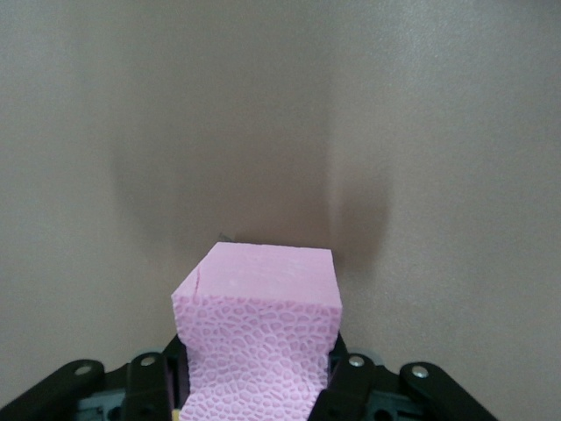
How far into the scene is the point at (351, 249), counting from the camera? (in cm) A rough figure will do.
Maybe 18 cm.
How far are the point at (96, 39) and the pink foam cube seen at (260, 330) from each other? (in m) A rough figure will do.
Best guess: 0.17 m.
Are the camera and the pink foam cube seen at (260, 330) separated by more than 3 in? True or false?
true
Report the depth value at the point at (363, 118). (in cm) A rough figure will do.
Roughly 16 cm from the viewpoint.
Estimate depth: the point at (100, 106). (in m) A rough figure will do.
0.18 m from the camera.
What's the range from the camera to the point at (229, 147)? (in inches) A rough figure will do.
Its depth is about 7 in.
